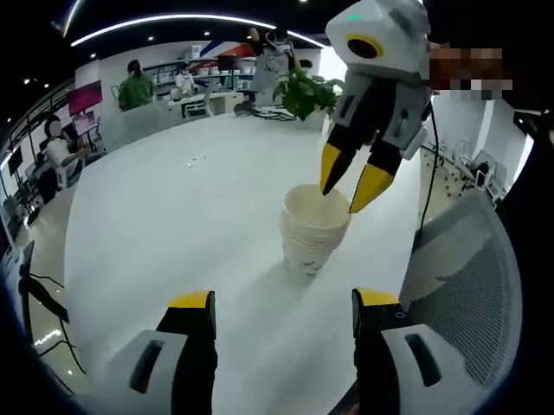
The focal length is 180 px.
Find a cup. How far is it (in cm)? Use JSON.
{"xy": [314, 218], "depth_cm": 23.0}
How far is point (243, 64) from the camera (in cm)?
321.3
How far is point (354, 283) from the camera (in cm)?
24.0
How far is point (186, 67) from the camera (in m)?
2.622
